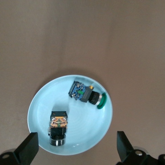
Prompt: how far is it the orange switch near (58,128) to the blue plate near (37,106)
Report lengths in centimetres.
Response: 6.4cm.

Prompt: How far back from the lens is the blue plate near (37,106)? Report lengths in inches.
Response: 11.2in.

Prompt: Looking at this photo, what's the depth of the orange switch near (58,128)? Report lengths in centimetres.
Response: 26.9cm.

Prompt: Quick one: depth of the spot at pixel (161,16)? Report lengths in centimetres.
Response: 31.8cm.

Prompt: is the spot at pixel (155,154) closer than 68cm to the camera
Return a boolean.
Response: True

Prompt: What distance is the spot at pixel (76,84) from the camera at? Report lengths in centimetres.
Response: 27.3cm.

